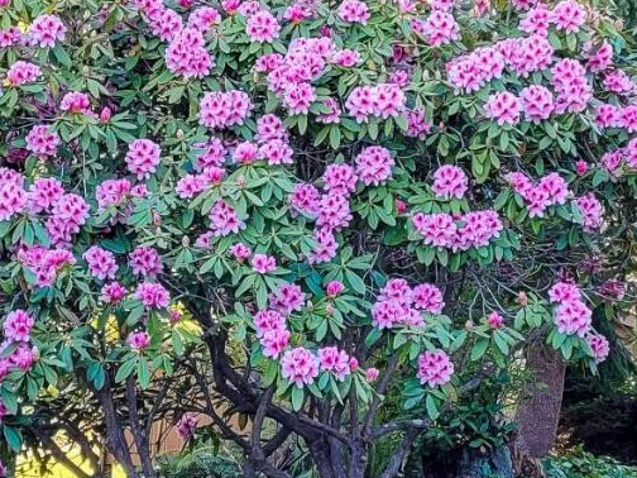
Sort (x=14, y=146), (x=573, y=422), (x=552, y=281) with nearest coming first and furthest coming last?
(x=14, y=146), (x=552, y=281), (x=573, y=422)

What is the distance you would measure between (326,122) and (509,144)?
0.56 metres

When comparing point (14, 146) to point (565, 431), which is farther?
point (565, 431)

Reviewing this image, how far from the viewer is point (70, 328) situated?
3768mm

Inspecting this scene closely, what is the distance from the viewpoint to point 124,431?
16.7ft

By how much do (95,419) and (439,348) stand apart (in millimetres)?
1634

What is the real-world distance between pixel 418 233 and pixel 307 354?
0.54 meters

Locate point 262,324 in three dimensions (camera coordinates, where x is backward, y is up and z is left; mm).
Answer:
(-3712, -246, 164)

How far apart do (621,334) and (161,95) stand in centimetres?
347

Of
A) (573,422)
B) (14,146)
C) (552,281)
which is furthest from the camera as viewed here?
(573,422)

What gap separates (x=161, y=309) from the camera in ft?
12.1

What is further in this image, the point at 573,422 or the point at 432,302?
the point at 573,422

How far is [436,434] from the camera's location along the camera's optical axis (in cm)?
635

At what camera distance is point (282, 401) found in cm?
419

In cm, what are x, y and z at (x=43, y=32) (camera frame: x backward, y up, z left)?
(-395, 65, 86)

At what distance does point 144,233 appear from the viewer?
145 inches

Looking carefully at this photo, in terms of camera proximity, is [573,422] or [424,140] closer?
[424,140]

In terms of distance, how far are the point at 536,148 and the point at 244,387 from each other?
4.32 feet

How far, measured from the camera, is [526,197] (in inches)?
161

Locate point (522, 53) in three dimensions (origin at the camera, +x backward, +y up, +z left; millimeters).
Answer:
(-4156, 586, -637)

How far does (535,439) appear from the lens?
25.7ft

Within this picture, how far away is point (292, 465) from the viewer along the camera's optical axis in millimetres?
6388

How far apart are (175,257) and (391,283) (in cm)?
69
